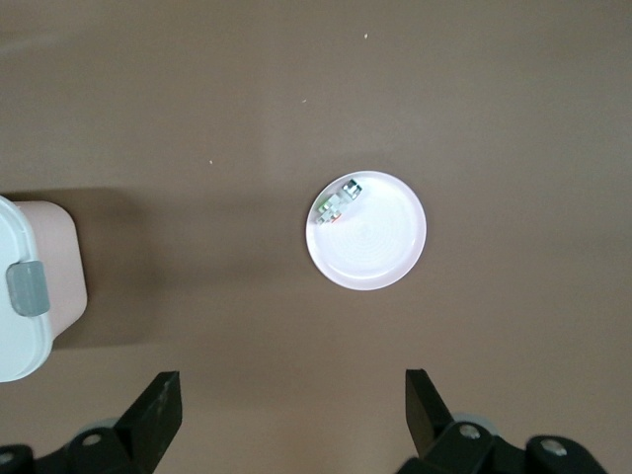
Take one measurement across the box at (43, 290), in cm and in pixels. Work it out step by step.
True size: about 21.5 cm
Edges: (43, 202), (43, 363)
Size in pixels = 363 - 202 = 161 px
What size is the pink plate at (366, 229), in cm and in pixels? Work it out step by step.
True size: about 18.8 cm
Edges: (323, 273), (409, 187)
Size in pixels = sqrt((409 - 323)^2 + (273 - 187)^2) = 122 px
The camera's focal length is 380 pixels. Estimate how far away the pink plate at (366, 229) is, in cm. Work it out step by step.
Distance = focal length * true size / size in pixels = 380 * 18.8 / 122 = 58.6 cm
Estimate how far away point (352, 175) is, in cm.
57.0
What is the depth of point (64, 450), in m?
0.101
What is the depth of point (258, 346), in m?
0.633
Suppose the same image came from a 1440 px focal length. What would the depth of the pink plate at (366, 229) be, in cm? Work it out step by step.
Distance = focal length * true size / size in pixels = 1440 * 18.8 / 122 = 221.9 cm
